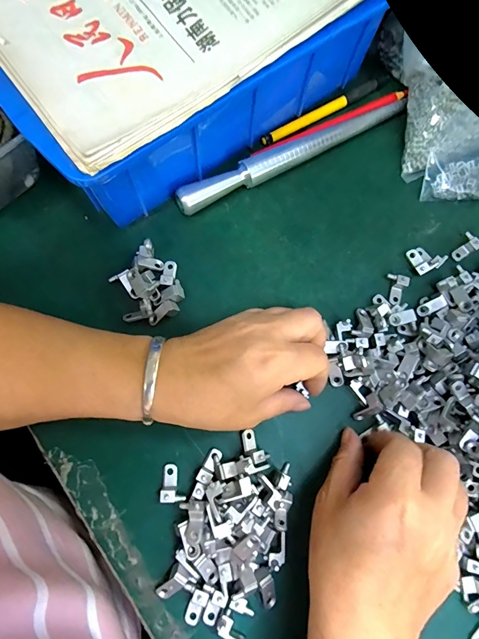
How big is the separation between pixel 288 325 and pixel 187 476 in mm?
128

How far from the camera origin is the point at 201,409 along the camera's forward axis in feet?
0.682

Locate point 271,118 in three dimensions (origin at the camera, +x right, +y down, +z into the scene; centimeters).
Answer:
(2.7, -16.9, 30.1)

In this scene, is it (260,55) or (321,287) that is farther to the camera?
(321,287)

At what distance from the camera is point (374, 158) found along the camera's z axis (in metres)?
0.328

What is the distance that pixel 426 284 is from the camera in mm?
295

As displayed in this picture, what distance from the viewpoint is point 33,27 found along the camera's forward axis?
0.223 metres

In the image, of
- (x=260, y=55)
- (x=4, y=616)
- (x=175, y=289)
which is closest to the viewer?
(x=4, y=616)

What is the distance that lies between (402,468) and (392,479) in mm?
10

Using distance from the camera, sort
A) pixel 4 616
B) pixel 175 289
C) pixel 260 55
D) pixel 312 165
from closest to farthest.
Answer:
pixel 4 616 < pixel 260 55 < pixel 175 289 < pixel 312 165

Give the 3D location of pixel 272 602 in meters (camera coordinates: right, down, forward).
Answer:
(0.022, 0.187, 0.236)

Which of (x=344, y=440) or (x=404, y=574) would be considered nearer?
(x=404, y=574)

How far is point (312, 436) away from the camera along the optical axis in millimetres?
266

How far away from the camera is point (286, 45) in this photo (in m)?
0.230

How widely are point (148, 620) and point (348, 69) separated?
449mm

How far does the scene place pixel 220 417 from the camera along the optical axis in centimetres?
21.0

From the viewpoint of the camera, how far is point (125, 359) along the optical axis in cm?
21.4

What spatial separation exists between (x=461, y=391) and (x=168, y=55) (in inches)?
11.77

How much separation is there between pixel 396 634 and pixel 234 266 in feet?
0.812

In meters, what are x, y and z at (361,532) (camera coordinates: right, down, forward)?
(0.065, 0.113, 0.190)

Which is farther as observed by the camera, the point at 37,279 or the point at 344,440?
the point at 37,279

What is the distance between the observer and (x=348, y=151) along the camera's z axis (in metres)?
0.326

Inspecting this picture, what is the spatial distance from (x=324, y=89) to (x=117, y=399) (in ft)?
1.008
